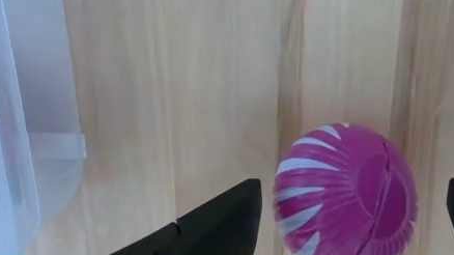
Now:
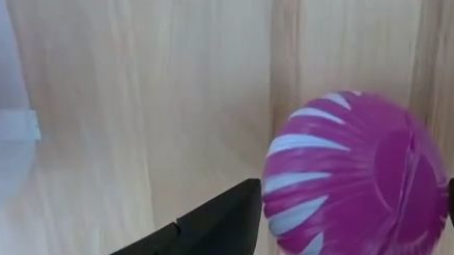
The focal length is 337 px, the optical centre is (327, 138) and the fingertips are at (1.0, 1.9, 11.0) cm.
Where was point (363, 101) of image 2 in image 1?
[350, 132]
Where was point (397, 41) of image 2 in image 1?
[379, 82]
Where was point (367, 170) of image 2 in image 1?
[352, 186]
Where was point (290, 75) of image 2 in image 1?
[294, 102]
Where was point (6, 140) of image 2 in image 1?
[58, 159]
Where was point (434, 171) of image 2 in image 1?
[404, 186]
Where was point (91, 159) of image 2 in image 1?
[128, 173]
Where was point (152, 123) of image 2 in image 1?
[180, 142]
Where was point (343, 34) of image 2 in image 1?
[337, 73]
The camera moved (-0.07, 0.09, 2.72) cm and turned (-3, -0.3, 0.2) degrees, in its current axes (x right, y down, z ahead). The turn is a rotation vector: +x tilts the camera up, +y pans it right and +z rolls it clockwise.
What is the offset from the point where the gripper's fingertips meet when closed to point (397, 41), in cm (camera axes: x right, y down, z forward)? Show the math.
Match in image 1: (379, 82)
Lens distortion: small
With the camera's turn undone = (379, 82) rotated by (3, 0.3, -0.2) degrees = (381, 63)
Shift in y = 63 − 41 = 22 px
Pixels from centre = 63 − 138 = -75 px
Depth = (focal length × move down − pixels from centre × move ahead) / shift = (337 × 0.09 − (-75) × 2.72) / 22 = (30.33 − (-204)) / 22 = 234.33 / 22 = 10.7 cm
Right of the camera = (x − centre x) × depth / focal length = (397 − 327) × 10.7 / 337 = 2.2 cm
Down from the camera = (y − centre y) × depth / focal length = (41 − 138) × 10.7 / 337 = -3.1 cm
Offset = (right, down, depth) − fingertips = (2.2, -3.1, 10.7) − (1.0, 1.9, 11.0) = (1.2, -5.0, -0.3) cm
Between the fingers? no
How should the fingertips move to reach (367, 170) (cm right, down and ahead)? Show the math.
Match in image 1: (352, 186)
Lens distortion: small
With the camera's turn undone = (352, 186) rotated by (3, 0.3, -0.2) degrees = (354, 168)
Shift in x = 354 − 367 = -13 px
Pixels from centre = 354 − 327 = 27 px
Depth = (focal length × move right − pixels from centre × move ahead) / shift = (337 × (-0.07) − 27 × 2.72) / (-13) = (-23.59 − 73.44) / (-13) = -97.03 / (-13) = 7.5 cm
Right of the camera = (x − centre x) × depth / focal length = (367 − 327) × 7.5 / 337 = 0.9 cm
Down from the camera = (y − centre y) × depth / focal length = (170 − 138) × 7.5 / 337 = 0.7 cm
Offset = (right, down, depth) − fingertips = (0.9, 0.7, 7.5) − (1.0, 1.9, 11.0) = (-0.1, -1.2, -3.5) cm
Between the fingers? no
